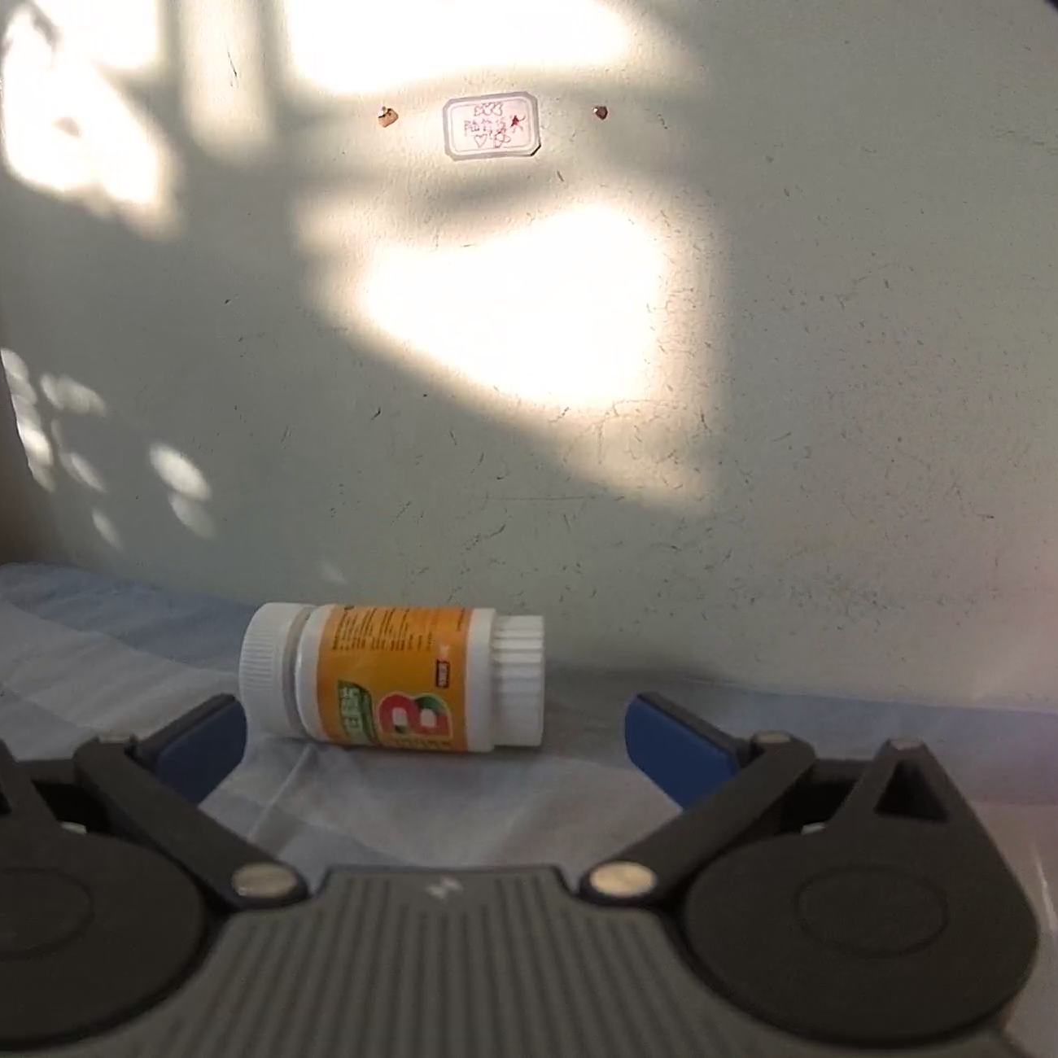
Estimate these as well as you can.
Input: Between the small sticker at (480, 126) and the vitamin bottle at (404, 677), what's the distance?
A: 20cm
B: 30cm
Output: A
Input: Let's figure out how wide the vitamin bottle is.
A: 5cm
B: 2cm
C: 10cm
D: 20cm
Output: A
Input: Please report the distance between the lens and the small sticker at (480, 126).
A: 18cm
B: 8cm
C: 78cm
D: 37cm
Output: A
